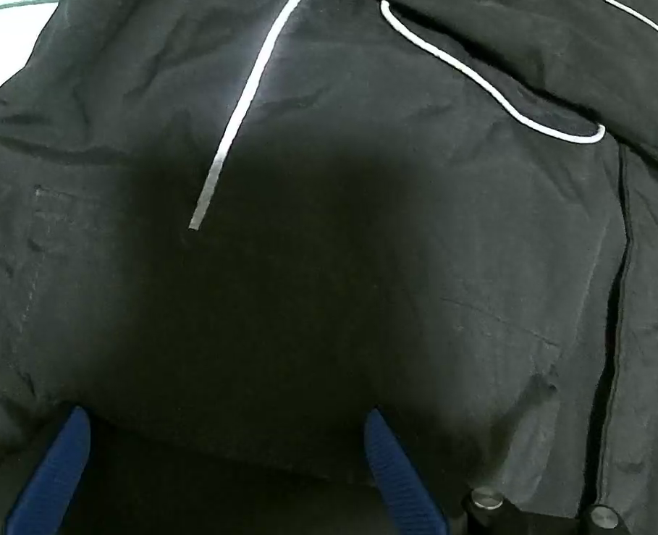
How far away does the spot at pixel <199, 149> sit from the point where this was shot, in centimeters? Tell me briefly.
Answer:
The camera sees the spot at pixel <199, 149> at a depth of 12.1 cm.
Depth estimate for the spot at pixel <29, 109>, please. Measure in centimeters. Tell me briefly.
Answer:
Relative to the camera, the spot at pixel <29, 109> sits at a depth of 10.9 cm.
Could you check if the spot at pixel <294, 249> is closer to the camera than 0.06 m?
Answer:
no
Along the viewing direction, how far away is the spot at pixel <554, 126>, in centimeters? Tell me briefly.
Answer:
The camera sees the spot at pixel <554, 126> at a depth of 15.4 cm.
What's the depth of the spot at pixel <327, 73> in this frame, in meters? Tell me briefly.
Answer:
The estimated depth of the spot at pixel <327, 73> from the camera is 0.132 m.
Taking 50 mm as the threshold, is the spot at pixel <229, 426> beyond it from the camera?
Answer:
yes
